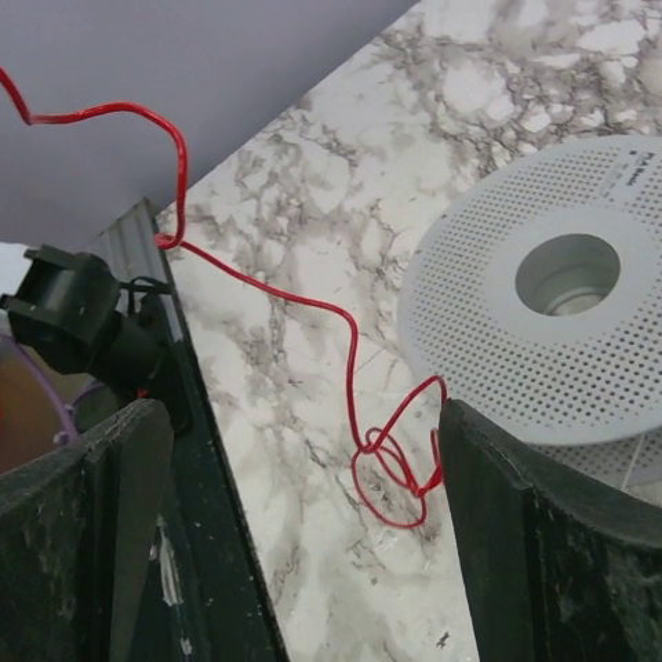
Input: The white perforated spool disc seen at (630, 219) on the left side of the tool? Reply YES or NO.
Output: NO
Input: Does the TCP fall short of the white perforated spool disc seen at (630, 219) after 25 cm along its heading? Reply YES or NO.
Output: NO
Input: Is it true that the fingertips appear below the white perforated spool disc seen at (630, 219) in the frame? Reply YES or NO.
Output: YES
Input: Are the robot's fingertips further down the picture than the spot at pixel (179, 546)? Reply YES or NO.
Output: NO
